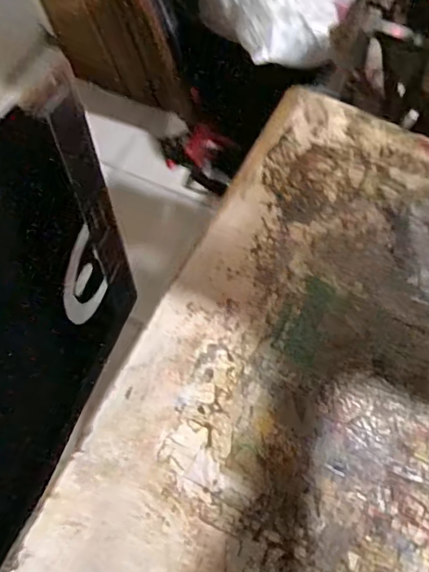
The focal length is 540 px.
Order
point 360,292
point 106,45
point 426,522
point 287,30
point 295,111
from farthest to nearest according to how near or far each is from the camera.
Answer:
point 106,45 → point 287,30 → point 295,111 → point 360,292 → point 426,522

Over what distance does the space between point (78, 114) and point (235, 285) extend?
1.262ft

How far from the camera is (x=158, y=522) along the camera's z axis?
0.635 m

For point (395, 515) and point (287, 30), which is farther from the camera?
point (287, 30)

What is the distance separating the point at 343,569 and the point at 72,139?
27.89 inches

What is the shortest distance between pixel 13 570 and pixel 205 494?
22.2 centimetres

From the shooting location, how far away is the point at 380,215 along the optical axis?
0.748 metres

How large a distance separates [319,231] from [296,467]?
12.44 inches

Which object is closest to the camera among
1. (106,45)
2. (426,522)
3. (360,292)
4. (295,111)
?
(426,522)

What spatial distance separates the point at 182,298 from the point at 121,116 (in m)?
1.040

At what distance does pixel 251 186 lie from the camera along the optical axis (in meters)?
0.767

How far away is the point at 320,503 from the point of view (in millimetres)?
632

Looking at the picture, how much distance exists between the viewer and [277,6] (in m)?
1.057

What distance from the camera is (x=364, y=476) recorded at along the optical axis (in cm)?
64.1

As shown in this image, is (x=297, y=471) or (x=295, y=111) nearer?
(x=297, y=471)

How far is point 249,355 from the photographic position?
2.276 feet

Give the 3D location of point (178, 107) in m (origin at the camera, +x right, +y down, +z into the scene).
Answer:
(-0.100, -0.504, 1.507)

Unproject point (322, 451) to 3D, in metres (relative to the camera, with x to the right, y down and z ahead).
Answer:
(0.133, 0.201, 0.653)

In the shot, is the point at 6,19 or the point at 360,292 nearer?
the point at 360,292

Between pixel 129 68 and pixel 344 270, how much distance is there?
1.071 metres

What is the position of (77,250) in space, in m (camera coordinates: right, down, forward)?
(-0.233, -0.062, 0.944)

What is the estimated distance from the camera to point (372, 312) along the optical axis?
700mm

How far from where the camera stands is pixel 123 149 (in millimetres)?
1582
